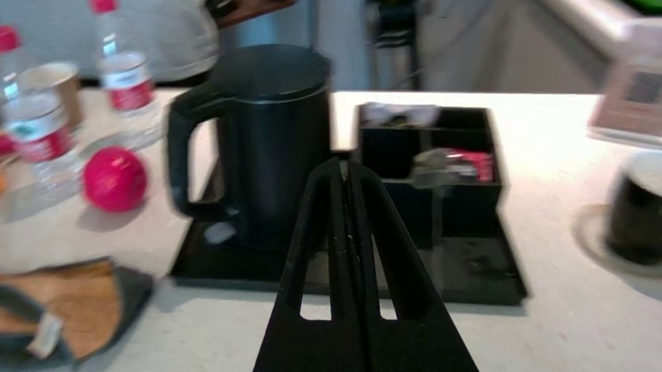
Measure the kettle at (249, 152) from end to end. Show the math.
Physical span ≈ 21.0 cm
Opposite edges: (249, 47), (249, 246)
Span in the image = 246 - 47 = 199 px
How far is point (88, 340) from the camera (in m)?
0.405
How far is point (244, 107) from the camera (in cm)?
41.2
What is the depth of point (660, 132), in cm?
65.3
